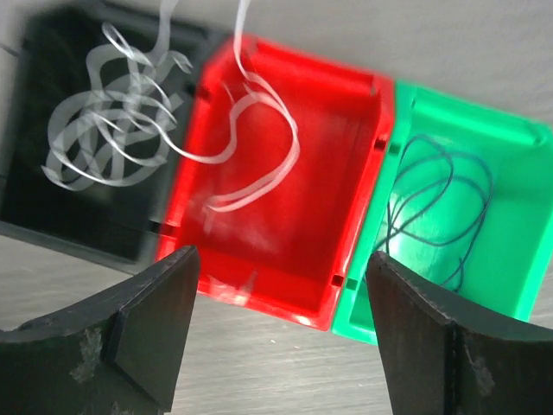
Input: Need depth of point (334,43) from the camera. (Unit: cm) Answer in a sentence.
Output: The range from the camera to point (334,43) is 30.7cm.
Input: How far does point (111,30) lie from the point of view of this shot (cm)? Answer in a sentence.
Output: Measured from the camera, point (111,30) is 27.9cm away.
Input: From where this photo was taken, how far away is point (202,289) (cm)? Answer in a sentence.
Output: The image puts point (202,289) at a depth of 24.6cm.
